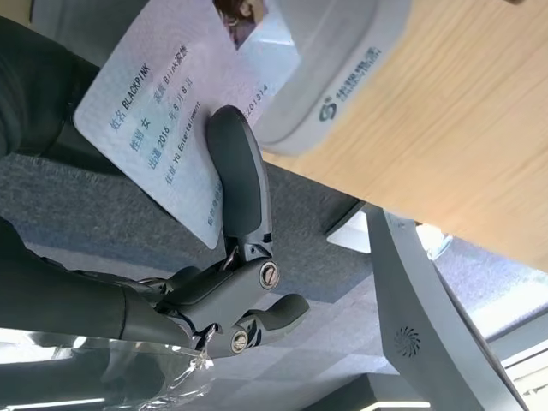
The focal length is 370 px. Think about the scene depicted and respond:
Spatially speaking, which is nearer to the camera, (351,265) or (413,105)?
(413,105)

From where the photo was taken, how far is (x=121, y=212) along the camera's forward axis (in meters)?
1.206

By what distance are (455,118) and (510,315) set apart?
10.429 ft

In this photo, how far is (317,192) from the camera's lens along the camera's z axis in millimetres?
1342

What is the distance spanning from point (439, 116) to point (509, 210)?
0.138m

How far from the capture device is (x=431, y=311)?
1.161 m

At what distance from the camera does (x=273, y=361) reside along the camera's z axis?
93.53 inches

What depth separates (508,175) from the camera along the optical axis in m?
0.277

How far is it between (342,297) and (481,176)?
1.771 m

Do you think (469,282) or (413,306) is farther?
(469,282)

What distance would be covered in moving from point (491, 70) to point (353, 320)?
2152mm

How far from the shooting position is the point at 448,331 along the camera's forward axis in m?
1.138

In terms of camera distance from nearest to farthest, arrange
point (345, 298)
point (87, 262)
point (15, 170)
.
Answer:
point (15, 170)
point (87, 262)
point (345, 298)

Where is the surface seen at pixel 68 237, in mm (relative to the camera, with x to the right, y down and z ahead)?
(-719, 112, 1230)

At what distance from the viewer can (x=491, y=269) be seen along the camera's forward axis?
217.8 cm

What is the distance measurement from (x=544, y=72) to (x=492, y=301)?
2754 mm

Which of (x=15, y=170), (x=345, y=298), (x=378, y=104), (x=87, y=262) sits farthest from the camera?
(x=345, y=298)

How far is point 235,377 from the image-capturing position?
242.3 cm

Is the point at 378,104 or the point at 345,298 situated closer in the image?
the point at 378,104

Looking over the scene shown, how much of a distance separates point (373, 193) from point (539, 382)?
3.666 metres

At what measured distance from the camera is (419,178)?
256 mm

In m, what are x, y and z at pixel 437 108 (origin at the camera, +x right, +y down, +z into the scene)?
(0.091, -0.055, 0.216)

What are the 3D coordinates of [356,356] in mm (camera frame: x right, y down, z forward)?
(580, 1071, 2648)
